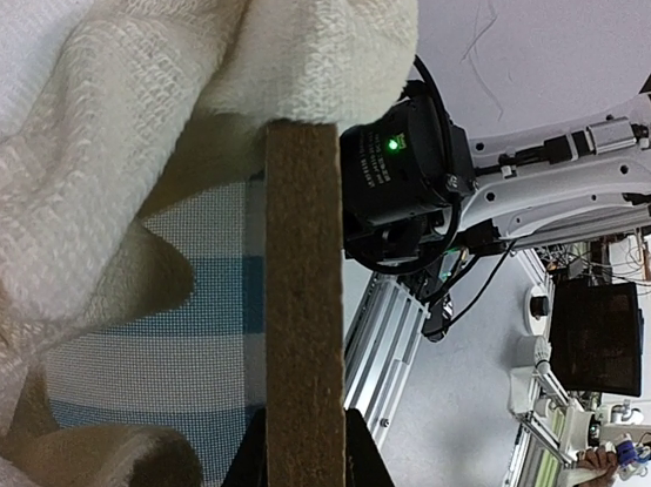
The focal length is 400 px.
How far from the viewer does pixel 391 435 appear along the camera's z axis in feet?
1.583

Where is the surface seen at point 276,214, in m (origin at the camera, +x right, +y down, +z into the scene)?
(-0.008, -0.005, 0.069)

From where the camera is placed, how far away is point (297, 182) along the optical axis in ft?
0.232

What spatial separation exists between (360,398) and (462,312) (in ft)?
0.861

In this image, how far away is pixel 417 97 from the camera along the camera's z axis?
0.587 feet

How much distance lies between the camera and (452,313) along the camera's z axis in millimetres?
610

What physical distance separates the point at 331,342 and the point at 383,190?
129 mm

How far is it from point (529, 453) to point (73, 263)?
3.307 feet

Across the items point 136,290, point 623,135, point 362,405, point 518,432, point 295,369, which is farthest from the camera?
point 518,432

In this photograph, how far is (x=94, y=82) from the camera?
0.073 meters

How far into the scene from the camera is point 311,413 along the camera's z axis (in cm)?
6.3

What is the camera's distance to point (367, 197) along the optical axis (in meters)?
0.192

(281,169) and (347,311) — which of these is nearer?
(281,169)

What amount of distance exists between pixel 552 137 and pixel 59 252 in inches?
10.00

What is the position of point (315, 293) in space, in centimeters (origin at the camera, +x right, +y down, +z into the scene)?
(-0.2, 0.8, 6.7)

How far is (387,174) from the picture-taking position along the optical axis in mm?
179

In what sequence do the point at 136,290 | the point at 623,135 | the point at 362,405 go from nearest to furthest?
the point at 136,290 → the point at 623,135 → the point at 362,405

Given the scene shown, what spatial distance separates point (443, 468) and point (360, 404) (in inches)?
9.30

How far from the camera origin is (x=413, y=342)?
0.535m

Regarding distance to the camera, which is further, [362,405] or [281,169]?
[362,405]

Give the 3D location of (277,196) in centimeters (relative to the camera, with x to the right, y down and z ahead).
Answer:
(-0.8, -0.8, 7.0)

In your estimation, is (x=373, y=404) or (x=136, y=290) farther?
(x=373, y=404)

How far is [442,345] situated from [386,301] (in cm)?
14.7
